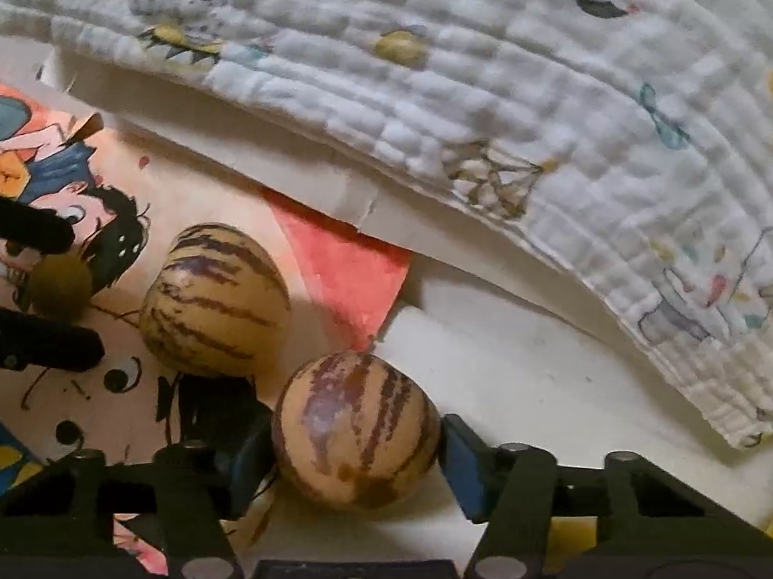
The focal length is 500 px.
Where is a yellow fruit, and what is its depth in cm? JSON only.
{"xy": [355, 429], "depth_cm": 12.0}
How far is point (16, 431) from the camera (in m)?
0.141
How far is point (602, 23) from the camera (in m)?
0.109
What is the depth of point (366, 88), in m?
0.152
